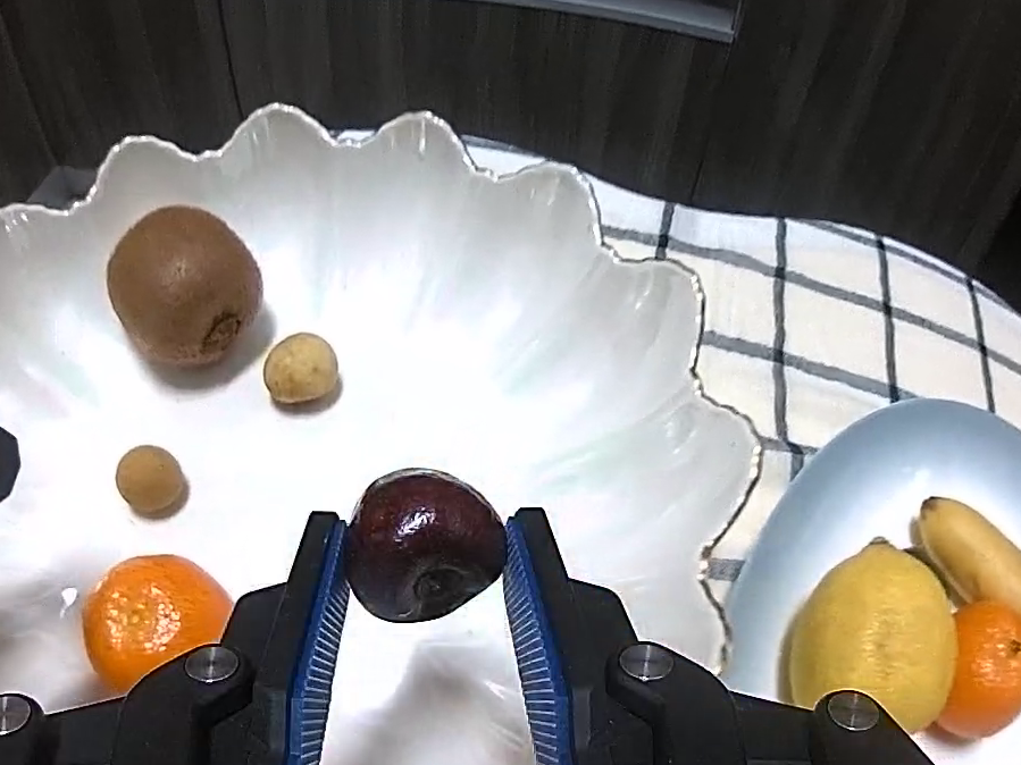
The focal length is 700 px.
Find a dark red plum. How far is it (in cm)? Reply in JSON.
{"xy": [426, 563], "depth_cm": 11.2}
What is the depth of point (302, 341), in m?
0.252
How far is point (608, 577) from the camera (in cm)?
19.4
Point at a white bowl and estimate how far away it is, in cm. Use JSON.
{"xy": [653, 362], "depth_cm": 22.0}
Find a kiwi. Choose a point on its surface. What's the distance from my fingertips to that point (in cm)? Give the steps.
Where the fingertips would meet: at (430, 540), depth ≈ 12.9 cm
Kiwi: at (184, 285), depth ≈ 23.9 cm
Ahead = object depth - fingertip depth = 23.9 - 12.9 = 11.0 cm
Right of the fingertips ≈ -8.7 cm
Down from the fingertips ≈ -5.8 cm
Straight-line distance = √(ahead² + right² + down²) = √(11.0² + (-8.7)² + (-5.8)²) = 15.2 cm
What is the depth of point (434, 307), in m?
0.284
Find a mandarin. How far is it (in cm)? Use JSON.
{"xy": [156, 620], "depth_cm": 17.1}
